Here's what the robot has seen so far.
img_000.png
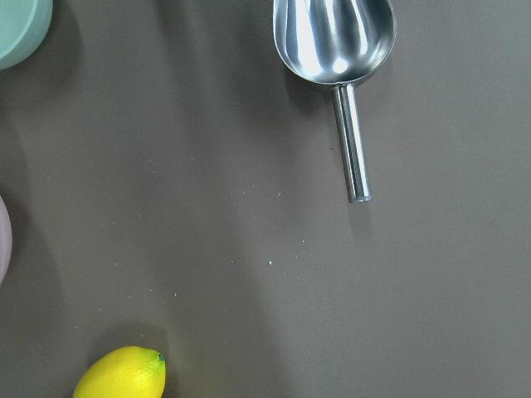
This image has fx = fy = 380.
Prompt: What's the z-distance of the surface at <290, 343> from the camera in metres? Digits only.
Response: 0.367

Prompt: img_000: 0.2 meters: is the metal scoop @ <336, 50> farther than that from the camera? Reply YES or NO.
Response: YES

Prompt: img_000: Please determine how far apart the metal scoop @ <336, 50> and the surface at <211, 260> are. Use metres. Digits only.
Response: 0.221

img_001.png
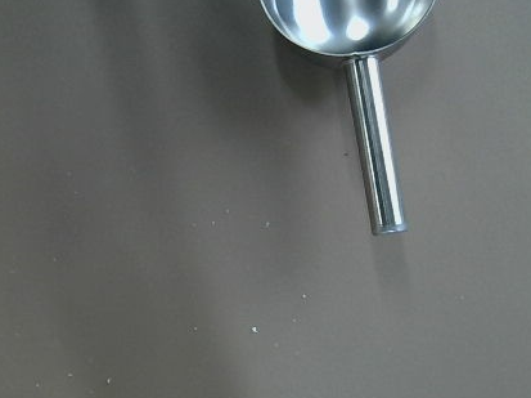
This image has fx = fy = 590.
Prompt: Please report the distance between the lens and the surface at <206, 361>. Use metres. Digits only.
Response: 0.365

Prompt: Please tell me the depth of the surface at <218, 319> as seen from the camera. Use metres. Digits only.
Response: 0.365

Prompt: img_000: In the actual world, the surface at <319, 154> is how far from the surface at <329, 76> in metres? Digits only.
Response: 0.070

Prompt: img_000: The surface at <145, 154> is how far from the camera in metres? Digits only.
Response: 0.364

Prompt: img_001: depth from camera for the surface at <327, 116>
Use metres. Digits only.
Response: 0.364

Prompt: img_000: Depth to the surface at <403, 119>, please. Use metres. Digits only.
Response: 0.348

